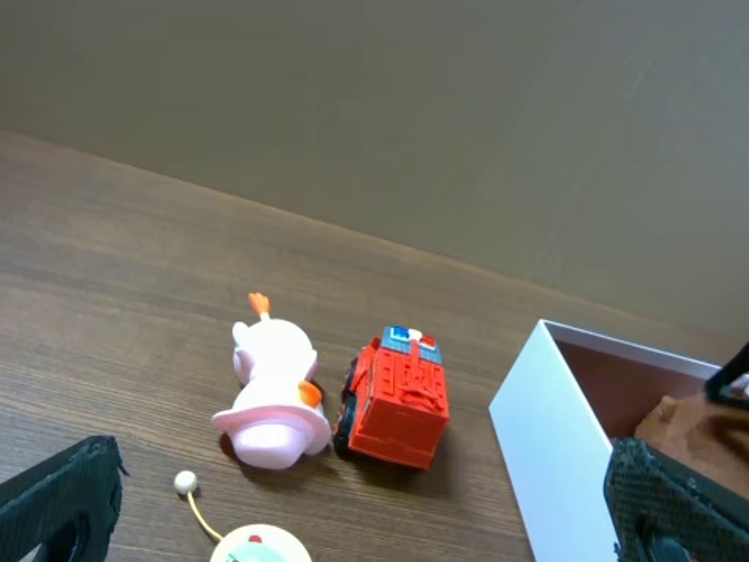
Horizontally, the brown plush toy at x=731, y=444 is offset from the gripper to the right.
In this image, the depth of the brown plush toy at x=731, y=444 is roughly 334 mm.
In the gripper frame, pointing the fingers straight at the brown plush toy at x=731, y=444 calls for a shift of 243 mm right and 172 mm down.
